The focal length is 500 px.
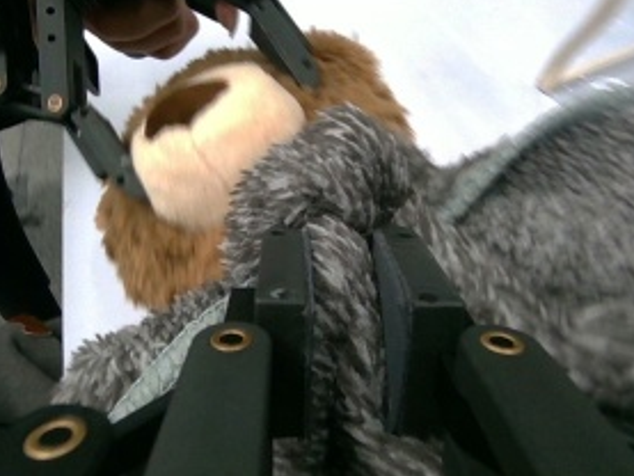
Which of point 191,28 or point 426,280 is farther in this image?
point 191,28

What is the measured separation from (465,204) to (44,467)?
9.9 centimetres

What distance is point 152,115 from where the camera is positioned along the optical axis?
0.549ft

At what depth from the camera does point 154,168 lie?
0.515ft

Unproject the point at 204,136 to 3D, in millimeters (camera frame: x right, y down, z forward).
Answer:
(-35, -32, 154)

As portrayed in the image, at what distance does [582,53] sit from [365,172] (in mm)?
280

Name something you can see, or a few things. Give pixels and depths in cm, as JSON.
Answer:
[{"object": "vest", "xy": [536, 248], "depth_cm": 10.7}]

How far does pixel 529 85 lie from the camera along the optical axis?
31.3 centimetres

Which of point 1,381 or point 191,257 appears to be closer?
point 191,257

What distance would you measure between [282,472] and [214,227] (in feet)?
0.32

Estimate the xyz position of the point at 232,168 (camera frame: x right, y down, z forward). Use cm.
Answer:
(-2.7, -2.2, 15.6)

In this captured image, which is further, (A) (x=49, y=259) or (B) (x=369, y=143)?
(A) (x=49, y=259)

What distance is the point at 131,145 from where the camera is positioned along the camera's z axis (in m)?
0.17

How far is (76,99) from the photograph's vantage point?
170 mm

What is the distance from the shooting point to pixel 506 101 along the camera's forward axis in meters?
0.31

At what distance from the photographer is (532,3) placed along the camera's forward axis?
1.208ft

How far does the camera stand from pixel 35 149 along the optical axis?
1517 millimetres

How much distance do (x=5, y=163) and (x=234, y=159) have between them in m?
1.65
